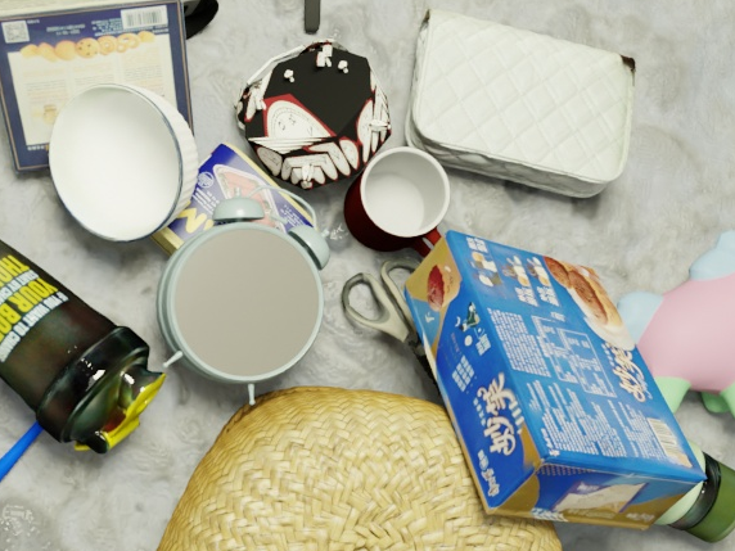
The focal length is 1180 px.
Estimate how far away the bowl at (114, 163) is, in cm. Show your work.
Opposite edges: (120, 83), (120, 242)
Real span ~ 11.9 cm
Span in the image = 242 - 83 = 159 px
Depth = focal length * real span / span in the image = 1180 * 11.9 / 159 = 88.3 cm
